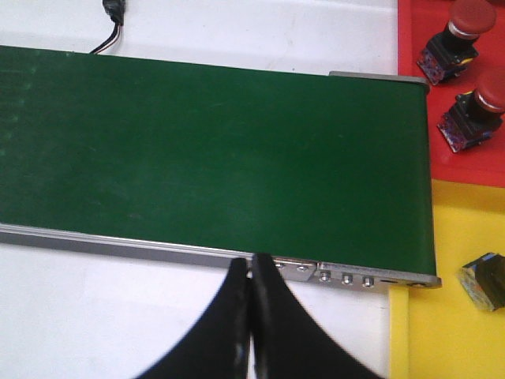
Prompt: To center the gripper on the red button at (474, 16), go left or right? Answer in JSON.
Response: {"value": "right"}

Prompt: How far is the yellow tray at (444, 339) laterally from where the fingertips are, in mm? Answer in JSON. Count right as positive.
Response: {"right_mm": 144}

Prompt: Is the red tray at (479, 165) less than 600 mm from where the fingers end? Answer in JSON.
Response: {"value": true}

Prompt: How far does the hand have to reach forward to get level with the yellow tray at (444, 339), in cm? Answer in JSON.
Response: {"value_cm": 13.9}

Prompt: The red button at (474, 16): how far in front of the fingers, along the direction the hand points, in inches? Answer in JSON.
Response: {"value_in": 9.9}

